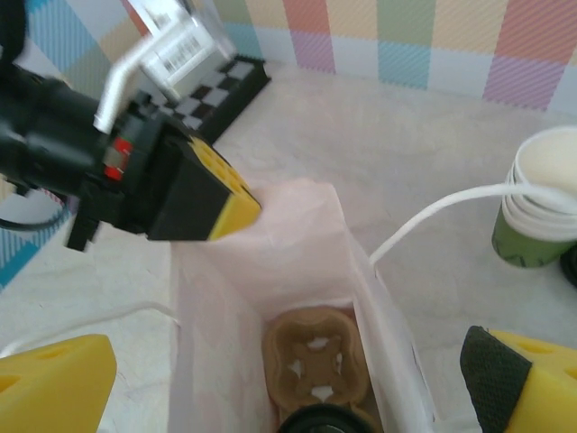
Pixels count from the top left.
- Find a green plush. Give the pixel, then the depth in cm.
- I'd need a view that shows the green plush, and this one doesn't.
- Give the pixel coordinates of a brown cup carrier.
- <315, 365>
